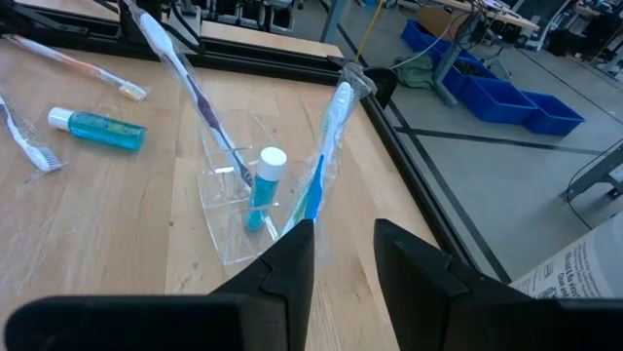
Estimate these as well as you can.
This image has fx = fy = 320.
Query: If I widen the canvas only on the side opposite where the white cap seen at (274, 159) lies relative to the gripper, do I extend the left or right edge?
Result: right
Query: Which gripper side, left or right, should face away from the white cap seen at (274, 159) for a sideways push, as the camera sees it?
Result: right
